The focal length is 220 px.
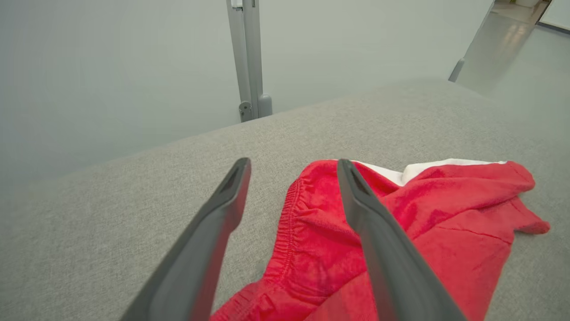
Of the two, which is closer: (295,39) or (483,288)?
(483,288)

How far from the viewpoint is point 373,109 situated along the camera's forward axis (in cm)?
38.6

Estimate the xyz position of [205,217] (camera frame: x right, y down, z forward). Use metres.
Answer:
(-0.026, 0.021, 0.072)

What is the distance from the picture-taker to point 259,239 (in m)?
0.201

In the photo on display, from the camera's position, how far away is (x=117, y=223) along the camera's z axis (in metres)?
0.212

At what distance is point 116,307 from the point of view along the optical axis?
0.523 ft

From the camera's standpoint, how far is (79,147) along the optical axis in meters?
0.496

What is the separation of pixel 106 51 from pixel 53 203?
0.327m

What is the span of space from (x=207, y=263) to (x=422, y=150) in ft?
1.055

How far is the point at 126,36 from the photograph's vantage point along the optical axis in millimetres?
413

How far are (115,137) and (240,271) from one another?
525mm

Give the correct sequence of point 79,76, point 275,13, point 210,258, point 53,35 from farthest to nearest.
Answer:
1. point 275,13
2. point 79,76
3. point 53,35
4. point 210,258

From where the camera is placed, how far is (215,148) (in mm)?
302

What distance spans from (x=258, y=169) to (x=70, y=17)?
0.440m

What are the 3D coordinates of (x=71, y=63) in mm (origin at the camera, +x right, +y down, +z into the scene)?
(-411, -173, 398)

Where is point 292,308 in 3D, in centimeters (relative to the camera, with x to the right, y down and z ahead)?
(0.5, 9.9, 13.8)

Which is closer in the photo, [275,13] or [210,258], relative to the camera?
[210,258]

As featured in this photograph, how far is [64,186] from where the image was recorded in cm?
25.2

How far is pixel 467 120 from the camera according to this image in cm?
36.9

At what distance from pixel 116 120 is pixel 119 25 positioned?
8.27 inches

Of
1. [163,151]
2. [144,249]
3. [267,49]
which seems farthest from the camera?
[267,49]

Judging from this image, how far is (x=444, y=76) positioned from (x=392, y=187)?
1045mm

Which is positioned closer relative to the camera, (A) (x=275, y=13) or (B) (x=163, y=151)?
(B) (x=163, y=151)
